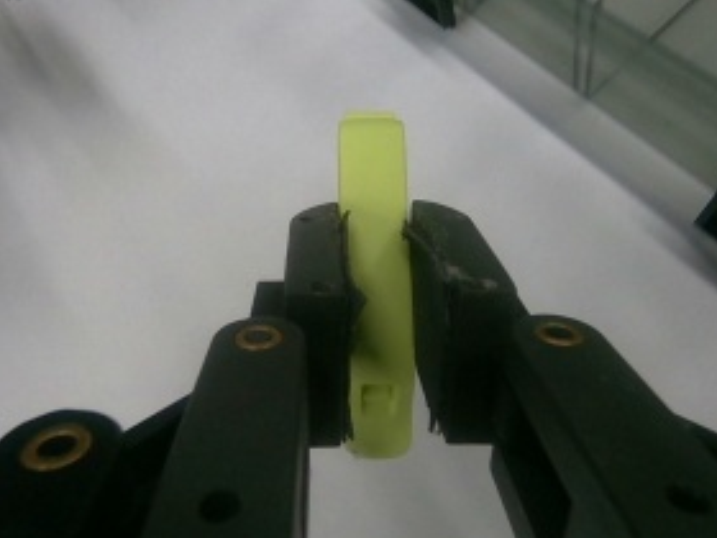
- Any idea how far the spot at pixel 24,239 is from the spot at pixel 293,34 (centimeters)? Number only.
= 13.4
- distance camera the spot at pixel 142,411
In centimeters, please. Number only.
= 18.1
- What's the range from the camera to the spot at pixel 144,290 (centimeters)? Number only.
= 19.3
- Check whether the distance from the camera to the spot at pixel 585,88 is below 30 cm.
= Yes.
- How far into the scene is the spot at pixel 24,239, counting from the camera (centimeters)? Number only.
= 21.8
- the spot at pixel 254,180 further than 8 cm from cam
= Yes.
